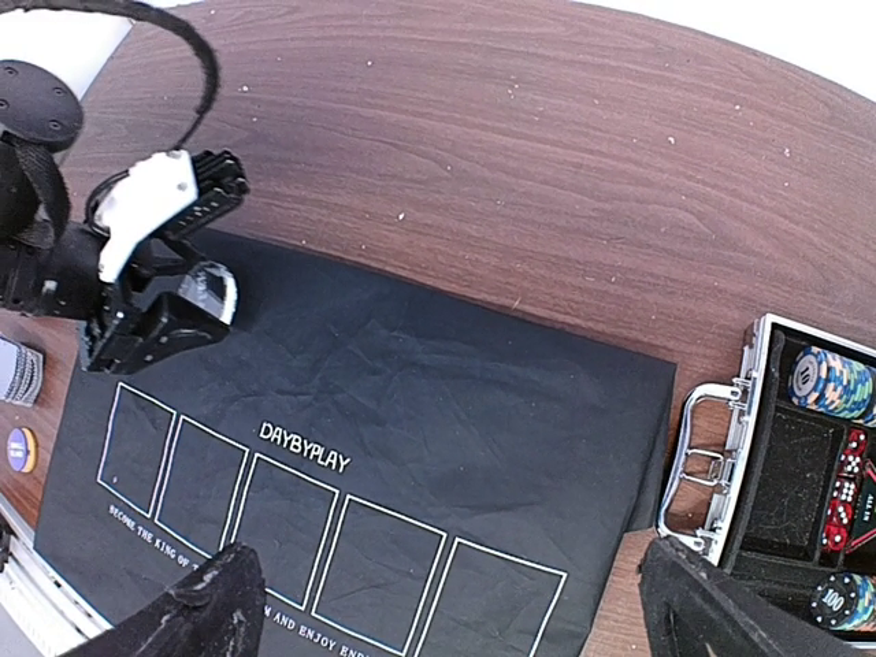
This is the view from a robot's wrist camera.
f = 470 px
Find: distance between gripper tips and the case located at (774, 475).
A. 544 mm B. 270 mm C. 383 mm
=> B.
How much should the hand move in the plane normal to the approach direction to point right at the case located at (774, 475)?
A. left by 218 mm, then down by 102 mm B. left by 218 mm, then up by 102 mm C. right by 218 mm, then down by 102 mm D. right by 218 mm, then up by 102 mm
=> C.
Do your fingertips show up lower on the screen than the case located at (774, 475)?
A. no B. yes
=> B.
